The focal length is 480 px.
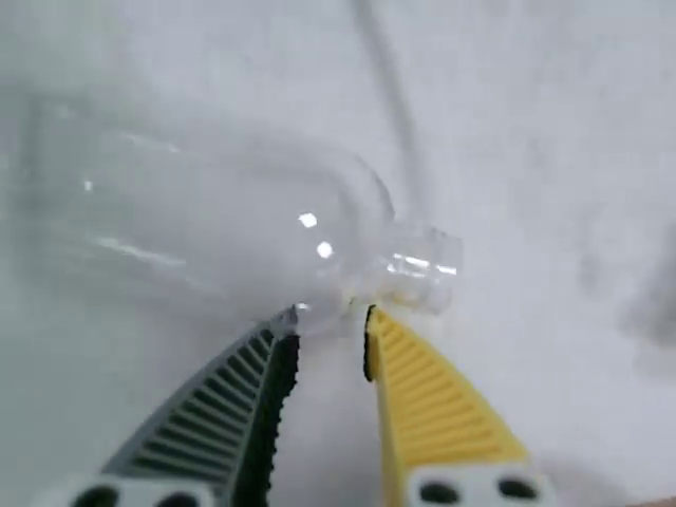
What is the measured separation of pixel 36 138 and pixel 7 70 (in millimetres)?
18

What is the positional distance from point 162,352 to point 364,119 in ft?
0.310

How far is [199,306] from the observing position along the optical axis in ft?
0.471

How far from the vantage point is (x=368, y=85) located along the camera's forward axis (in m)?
0.115

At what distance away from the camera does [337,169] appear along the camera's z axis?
125 millimetres

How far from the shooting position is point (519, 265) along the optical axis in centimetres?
12.4

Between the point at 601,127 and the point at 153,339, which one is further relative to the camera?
the point at 153,339

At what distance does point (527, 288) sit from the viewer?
126mm

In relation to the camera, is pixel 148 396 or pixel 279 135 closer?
pixel 279 135

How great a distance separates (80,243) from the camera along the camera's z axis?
0.461ft

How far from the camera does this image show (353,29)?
112mm

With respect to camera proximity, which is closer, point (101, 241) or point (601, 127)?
point (601, 127)

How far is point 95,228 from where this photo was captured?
0.139m

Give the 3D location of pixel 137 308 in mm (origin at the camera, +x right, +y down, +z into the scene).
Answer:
(-61, 16, 146)

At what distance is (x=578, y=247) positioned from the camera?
0.122 metres

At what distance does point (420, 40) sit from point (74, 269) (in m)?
0.117

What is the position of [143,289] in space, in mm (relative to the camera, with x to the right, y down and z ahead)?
(-59, 11, 144)

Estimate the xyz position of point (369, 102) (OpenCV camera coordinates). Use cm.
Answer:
(0.7, -3.7, 11.6)

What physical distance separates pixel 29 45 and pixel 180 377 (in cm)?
10.2

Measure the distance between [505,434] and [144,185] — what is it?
10.9 cm

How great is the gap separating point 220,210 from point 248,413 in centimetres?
6.1
